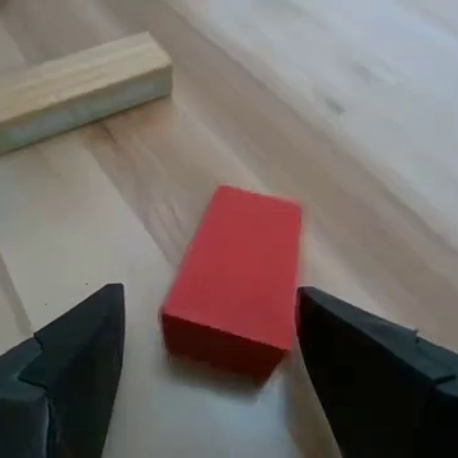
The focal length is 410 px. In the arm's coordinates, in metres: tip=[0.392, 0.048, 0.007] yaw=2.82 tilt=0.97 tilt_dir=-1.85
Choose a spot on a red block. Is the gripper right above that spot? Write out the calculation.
Red block: at (229, 305)
Where the gripper would land: (215, 301)
Offset right in the picture ~ 0.003 m
Offset up in the picture ~ -0.006 m
Picture right, in the arm's axes = (cos(yaw), sin(yaw)) = (cos(2.82), sin(2.82)) = (-0.949, 0.316)
Picture up, in the arm's axes = (-sin(yaw), cos(yaw)) = (-0.316, -0.949)
Move = offset right * picture right + offset up * picture up = 0.003 * (-0.949, 0.316) + (-0.006) * (-0.316, -0.949) = (-0.001, 0.007) m
Goal = tip + move = (0.392, 0.048) + (-0.001, 0.007) = (0.391, 0.055) m
Length of the move = sqrt((-0.001)**2 + 0.007**2) = 0.007 m
Lined up (within 0.02 m)? 0.007 < 0.02, so yes
